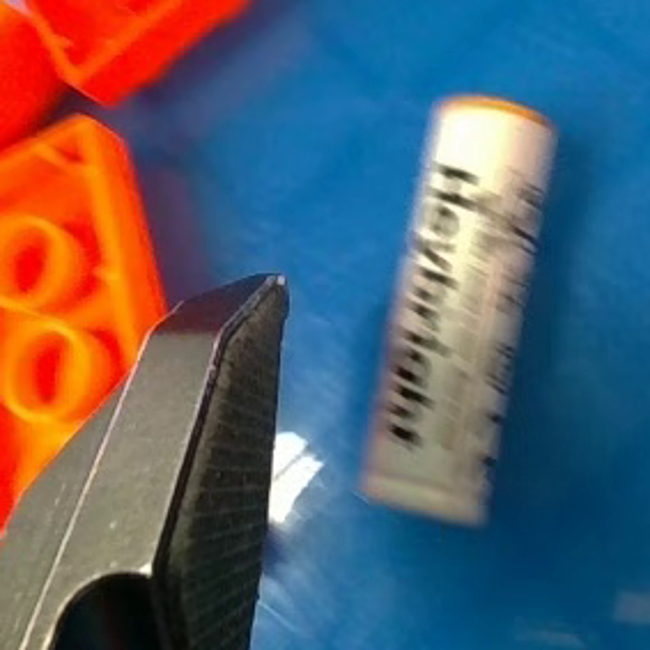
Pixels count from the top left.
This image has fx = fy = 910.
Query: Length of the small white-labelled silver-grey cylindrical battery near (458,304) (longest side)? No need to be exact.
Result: 5 centimetres
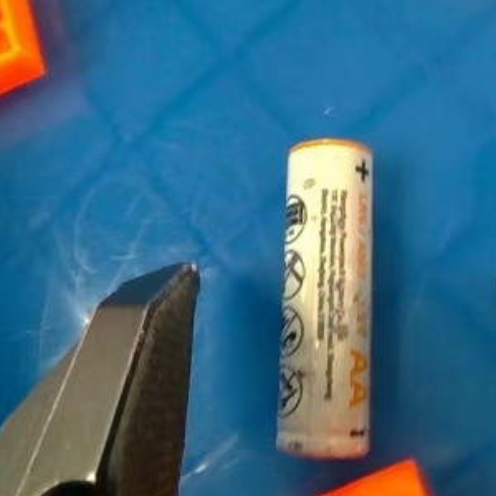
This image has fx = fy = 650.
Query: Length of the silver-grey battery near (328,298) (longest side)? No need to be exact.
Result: 5 centimetres
